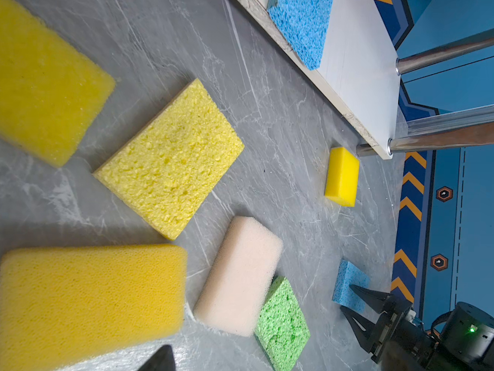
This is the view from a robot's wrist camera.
If x increases rightward in the image, is the image x of the smooth pale sponge located at (x=85, y=302) minus the image x of the blue sponge located at (x=300, y=14) positive or negative?
1. positive
2. negative
2.
If the camera wanted to lean toward the smooth pale sponge located at (x=85, y=302), which way would it lean, right or left?
1. right
2. left
2.
Would it be wrong to deny that the blue sponge located at (x=300, y=14) is to the left of the yellow sponge located at (x=162, y=173), from the camera's perspective?
1. yes
2. no
2.
Which side of the yellow sponge located at (x=162, y=173) is its near side to the gripper, left or right, as the camera sees it?
1. right
2. left
1.
If the robot must leave behind whichever item appears nearer the top of the photo, which of the yellow sponge located at (x=162, y=173) or the smooth pale sponge located at (x=85, y=302) does it take?
1. the yellow sponge
2. the smooth pale sponge
2.
